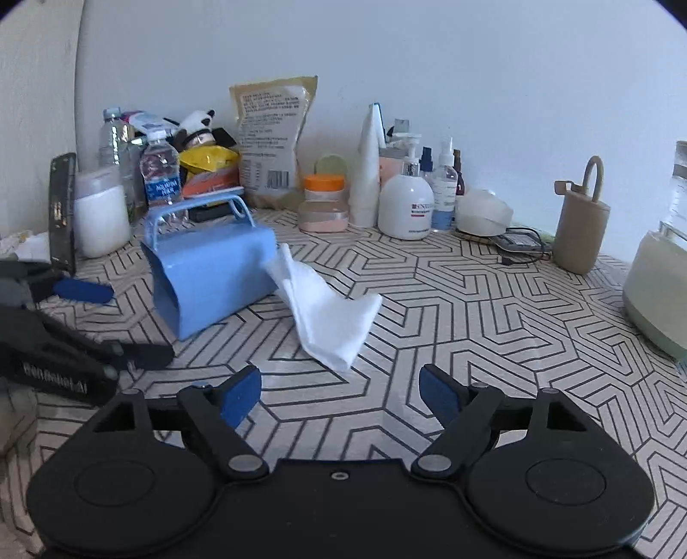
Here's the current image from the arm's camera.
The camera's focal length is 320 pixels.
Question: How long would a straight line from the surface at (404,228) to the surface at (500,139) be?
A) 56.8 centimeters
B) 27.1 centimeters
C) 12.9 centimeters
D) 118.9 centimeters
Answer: B) 27.1 centimeters

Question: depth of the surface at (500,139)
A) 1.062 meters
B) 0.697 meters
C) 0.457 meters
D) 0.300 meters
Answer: C) 0.457 meters

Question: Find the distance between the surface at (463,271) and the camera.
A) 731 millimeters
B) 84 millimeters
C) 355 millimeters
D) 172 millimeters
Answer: C) 355 millimeters

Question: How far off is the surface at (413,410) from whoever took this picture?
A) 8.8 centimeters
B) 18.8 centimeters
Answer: B) 18.8 centimeters

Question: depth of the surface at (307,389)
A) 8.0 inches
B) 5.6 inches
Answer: A) 8.0 inches

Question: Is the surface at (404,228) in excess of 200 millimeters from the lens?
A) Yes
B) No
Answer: A) Yes

